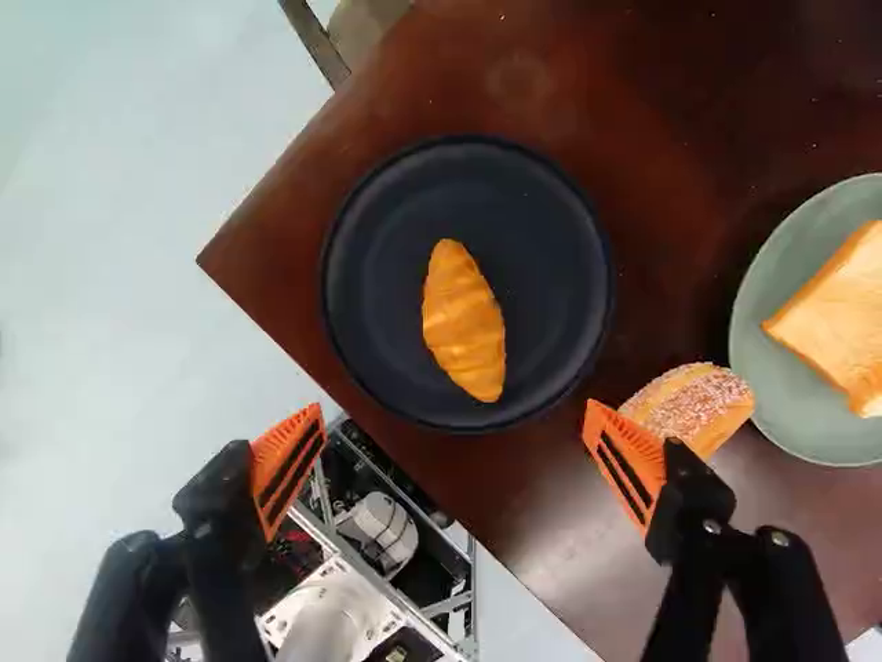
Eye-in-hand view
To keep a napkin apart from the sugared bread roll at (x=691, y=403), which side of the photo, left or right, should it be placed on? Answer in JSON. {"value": "left"}
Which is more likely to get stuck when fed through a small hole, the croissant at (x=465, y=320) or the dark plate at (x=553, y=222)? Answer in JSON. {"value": "the dark plate"}
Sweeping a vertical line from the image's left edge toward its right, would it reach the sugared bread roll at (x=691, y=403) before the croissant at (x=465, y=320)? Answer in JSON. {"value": "no"}
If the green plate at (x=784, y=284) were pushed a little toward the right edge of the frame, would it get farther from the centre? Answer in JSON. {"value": "yes"}
